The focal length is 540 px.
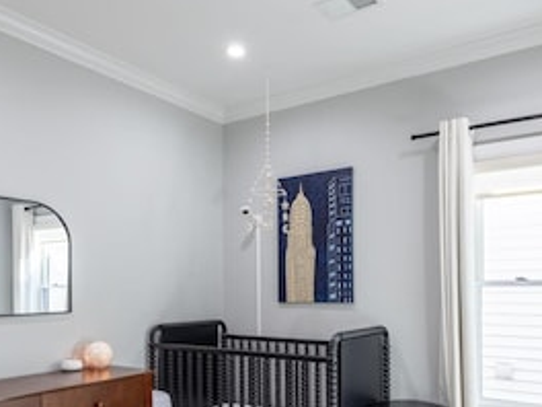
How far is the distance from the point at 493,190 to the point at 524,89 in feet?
1.78

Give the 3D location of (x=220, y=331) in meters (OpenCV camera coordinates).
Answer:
(-0.36, 0.94, 3.78)

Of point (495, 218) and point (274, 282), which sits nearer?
point (495, 218)

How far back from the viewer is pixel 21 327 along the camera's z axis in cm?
269

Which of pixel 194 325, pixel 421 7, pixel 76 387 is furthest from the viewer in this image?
pixel 194 325

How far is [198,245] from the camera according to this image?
3857 mm

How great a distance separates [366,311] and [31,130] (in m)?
2.18

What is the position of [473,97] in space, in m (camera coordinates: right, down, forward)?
(1.14, -0.57, 3.16)

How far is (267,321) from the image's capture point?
3743 mm

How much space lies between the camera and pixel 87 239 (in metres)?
3.09

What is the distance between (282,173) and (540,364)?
2027mm

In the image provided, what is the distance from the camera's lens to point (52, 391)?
2267 mm

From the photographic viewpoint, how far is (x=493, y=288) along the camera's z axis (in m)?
3.02

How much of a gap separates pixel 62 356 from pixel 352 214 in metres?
1.94

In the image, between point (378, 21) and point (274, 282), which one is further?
point (274, 282)

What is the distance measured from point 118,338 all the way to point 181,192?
1.11 metres

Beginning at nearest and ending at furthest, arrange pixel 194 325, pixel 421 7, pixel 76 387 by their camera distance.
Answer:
pixel 76 387 < pixel 421 7 < pixel 194 325

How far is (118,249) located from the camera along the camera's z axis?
326 cm

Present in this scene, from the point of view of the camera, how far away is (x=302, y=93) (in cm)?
380

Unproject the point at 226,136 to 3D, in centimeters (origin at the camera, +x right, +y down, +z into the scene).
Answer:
(-33, -47, 421)

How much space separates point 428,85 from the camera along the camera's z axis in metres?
3.33

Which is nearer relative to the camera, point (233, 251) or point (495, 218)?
point (495, 218)

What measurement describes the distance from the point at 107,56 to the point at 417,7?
68.4 inches
